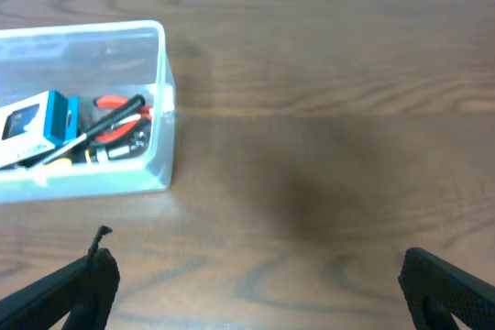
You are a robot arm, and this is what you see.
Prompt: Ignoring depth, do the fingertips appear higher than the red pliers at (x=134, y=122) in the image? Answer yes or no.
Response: No.

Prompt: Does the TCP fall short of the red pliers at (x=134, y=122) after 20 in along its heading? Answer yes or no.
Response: No

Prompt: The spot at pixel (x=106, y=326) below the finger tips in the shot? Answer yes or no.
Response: Yes.

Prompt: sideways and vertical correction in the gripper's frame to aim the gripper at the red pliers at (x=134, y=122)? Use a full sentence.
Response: In gripper coordinates, pointing the fingers straight at the red pliers at (x=134, y=122) calls for a shift of 0.158 m left and 0.037 m down.

